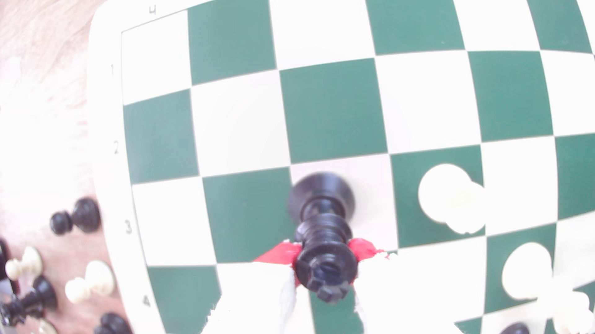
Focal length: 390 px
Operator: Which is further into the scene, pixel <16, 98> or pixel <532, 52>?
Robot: pixel <16, 98>
